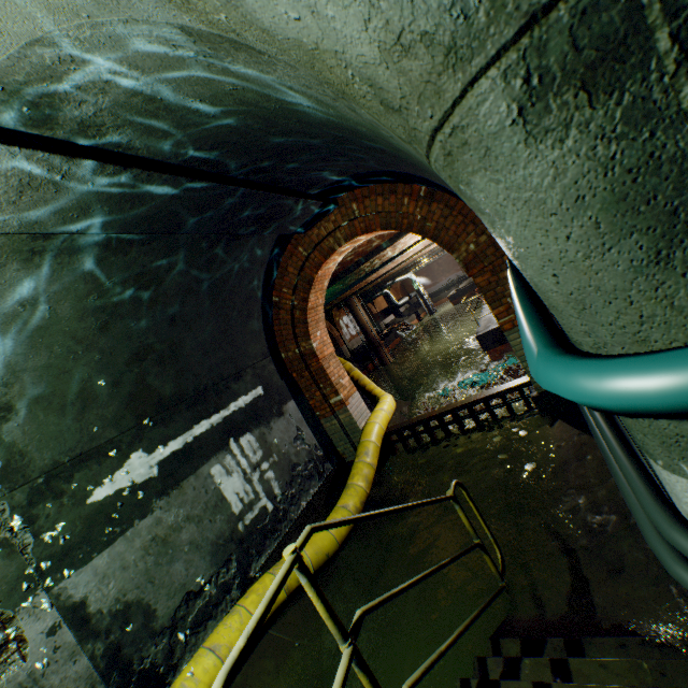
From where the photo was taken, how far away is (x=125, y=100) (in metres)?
1.90

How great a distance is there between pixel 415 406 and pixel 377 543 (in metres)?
4.71

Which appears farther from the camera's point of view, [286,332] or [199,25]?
[286,332]

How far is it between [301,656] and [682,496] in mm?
4368

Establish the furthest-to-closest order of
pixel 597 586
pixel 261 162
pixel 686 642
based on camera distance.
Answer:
pixel 261 162
pixel 597 586
pixel 686 642

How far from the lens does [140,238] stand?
137 inches

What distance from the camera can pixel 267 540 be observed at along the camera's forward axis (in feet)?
16.5

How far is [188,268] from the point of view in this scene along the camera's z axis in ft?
14.5

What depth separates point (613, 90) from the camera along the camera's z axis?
511mm

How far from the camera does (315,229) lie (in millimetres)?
5887

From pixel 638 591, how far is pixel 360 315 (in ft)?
75.7

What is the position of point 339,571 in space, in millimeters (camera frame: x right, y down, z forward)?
(-65, 3077, 4656)

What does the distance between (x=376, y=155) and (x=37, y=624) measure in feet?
16.4

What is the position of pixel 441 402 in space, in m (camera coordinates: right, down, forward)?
(2.52, 1.52, 8.91)

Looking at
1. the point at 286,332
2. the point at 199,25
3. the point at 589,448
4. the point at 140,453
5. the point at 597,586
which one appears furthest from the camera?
the point at 286,332

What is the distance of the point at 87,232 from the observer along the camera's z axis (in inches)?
112

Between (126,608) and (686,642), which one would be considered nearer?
(686,642)

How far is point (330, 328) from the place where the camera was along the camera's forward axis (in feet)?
94.5

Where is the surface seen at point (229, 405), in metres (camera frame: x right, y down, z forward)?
(-1.82, 0.98, 5.46)

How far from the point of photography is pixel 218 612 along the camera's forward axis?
413cm

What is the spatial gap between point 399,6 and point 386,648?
4.63 meters

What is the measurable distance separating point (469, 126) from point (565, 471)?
4516 millimetres

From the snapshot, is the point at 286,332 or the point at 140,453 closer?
the point at 140,453
